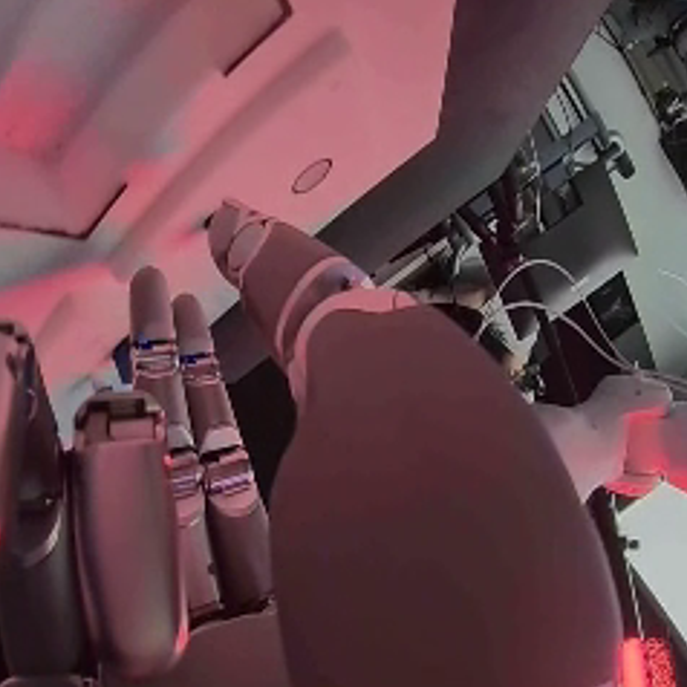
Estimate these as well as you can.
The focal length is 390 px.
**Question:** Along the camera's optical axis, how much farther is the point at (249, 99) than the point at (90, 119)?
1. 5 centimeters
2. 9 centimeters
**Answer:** 1

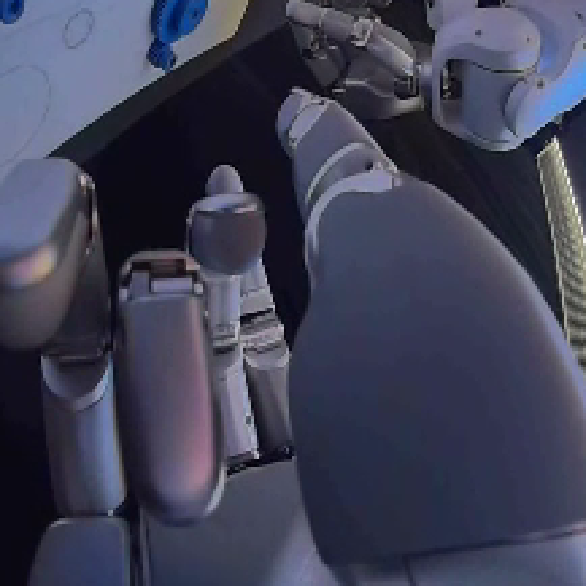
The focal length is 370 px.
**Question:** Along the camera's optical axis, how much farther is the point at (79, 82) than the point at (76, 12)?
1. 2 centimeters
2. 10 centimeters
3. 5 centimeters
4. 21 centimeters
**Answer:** 3

